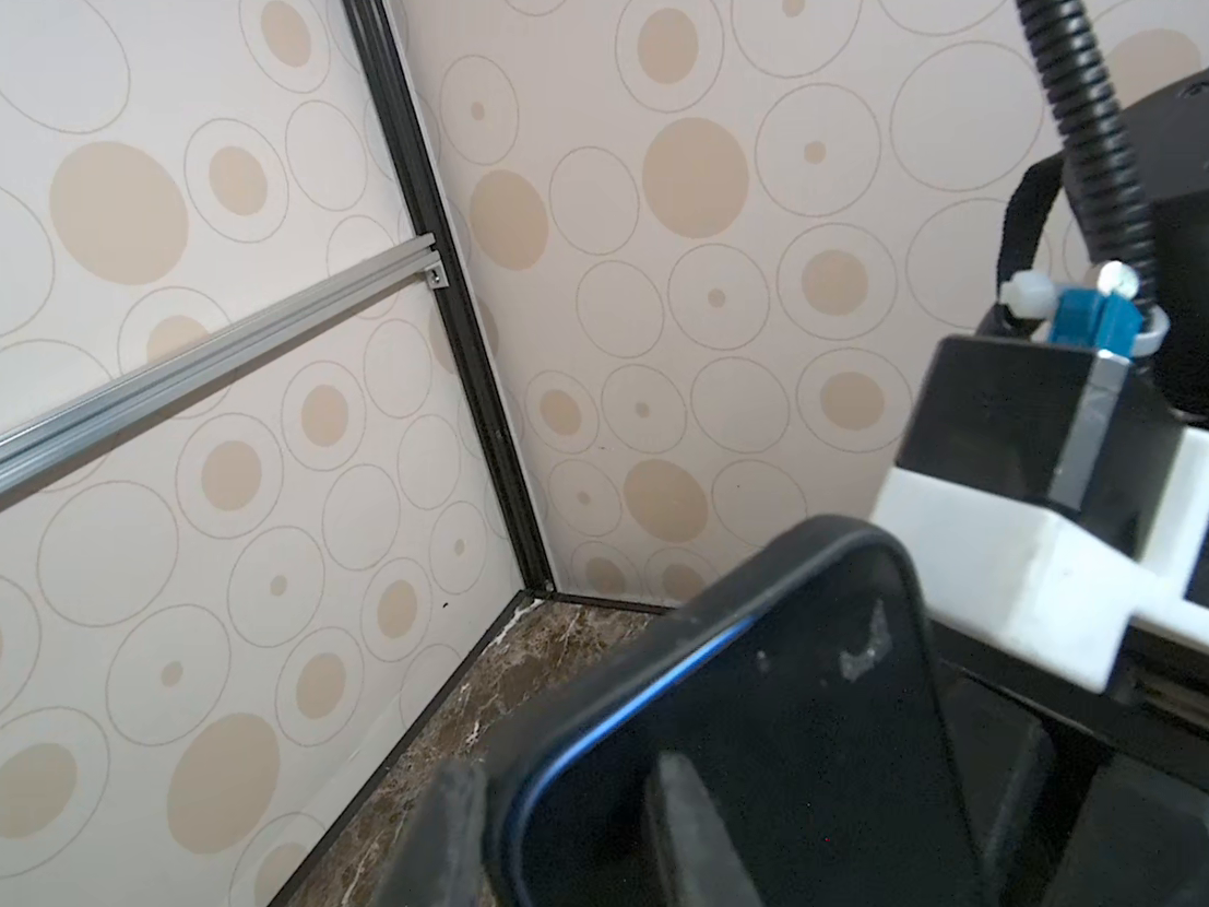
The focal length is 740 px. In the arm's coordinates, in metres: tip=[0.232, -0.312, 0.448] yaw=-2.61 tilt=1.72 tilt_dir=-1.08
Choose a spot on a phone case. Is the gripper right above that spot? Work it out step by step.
Phone case: at (803, 540)
Spot straight below the gripper: (554, 804)
Offset right in the image ≈ 0.042 m
Offset up in the image ≈ 0.024 m
Image right, in the arm's axes = (cos(yaw), sin(yaw)) = (cos(-2.61), sin(-2.61)) = (-0.862, -0.507)
Image up, in the arm's axes = (-sin(yaw), cos(yaw)) = (0.507, -0.862)
Move = offset right × image right + offset up × image up = 0.042 × (-0.862, -0.507) + 0.024 × (0.507, -0.862) = (-0.024, -0.042) m
New position = tip + move = (0.232, -0.312) + (-0.024, -0.042) = (0.208, -0.354) m
Length of the move = √((-0.024)² + (-0.042)²) = 0.048 m
Lined up (within 0.02 m)? 0.048 ≥ 0.02, so no
